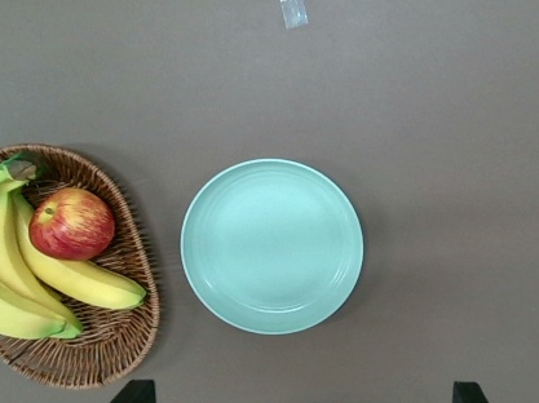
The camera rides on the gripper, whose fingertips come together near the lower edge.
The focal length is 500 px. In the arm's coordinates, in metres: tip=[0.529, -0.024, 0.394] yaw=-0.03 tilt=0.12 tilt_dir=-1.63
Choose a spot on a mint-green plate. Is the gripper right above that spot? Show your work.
Mint-green plate: pixel (272, 233)
Where the gripper would land: (328, 187)
Offset right in the picture ≈ -0.065 m
Offset up in the picture ≈ -0.053 m
Picture right, in the arm's axes = (cos(yaw), sin(yaw)) = (cos(-0.03), sin(-0.03)) = (1.000, -0.030)
Picture up, in the arm's axes = (-sin(yaw), cos(yaw)) = (0.030, 1.000)
Move = offset right * picture right + offset up * picture up = -0.065 * (1.000, -0.030) + (-0.053) * (0.030, 1.000) = (-0.067, -0.051) m
New position = tip + move = (0.529, -0.024) + (-0.067, -0.051) = (0.462, -0.075) m
Distance to move = sqrt((-0.067)^2 + (-0.051)^2) = 0.084 m
Lined up (within 0.02 m)? 0.084 >= 0.02, so no
